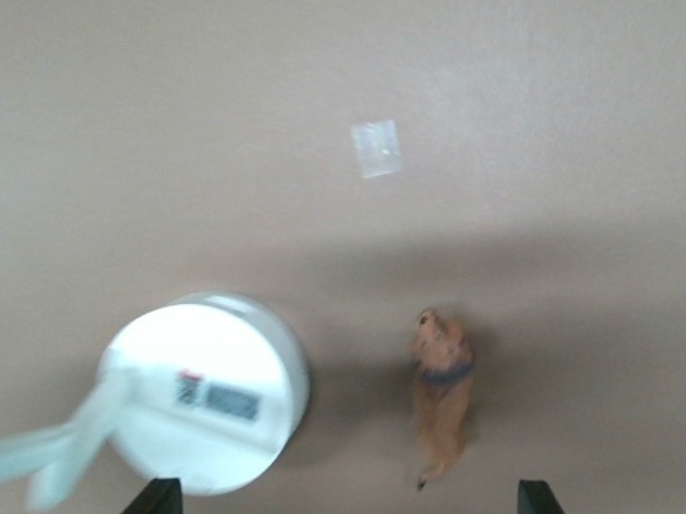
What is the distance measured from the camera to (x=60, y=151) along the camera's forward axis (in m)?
0.367

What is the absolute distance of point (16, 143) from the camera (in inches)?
14.62

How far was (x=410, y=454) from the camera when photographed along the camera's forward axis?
13.94 inches

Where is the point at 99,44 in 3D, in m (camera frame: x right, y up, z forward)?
(-0.144, 0.125, 0.352)

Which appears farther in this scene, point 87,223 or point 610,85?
point 87,223

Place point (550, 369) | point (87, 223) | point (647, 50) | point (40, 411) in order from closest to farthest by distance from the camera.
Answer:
point (647, 50) → point (550, 369) → point (87, 223) → point (40, 411)

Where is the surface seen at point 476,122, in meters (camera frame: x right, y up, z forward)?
(0.075, 0.075, 0.317)

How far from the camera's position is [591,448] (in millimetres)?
331

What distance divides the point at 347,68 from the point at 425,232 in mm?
103

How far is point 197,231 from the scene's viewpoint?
35.8cm

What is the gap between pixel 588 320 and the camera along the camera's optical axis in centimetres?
32.1

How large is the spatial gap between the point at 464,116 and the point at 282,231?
0.126 m

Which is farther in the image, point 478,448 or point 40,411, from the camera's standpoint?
point 40,411

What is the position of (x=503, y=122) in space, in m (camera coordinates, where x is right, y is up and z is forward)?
(0.089, 0.075, 0.314)

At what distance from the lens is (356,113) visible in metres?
0.329

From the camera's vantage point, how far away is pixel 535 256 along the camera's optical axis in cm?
32.1

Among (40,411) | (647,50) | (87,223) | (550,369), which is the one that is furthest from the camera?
(40,411)

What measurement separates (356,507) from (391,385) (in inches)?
3.49

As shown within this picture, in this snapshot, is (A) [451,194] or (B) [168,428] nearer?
(A) [451,194]

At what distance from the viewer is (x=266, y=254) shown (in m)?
0.352

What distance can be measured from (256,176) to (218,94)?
0.052 metres

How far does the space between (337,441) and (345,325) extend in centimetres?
7.8

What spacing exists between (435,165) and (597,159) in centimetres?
9.0
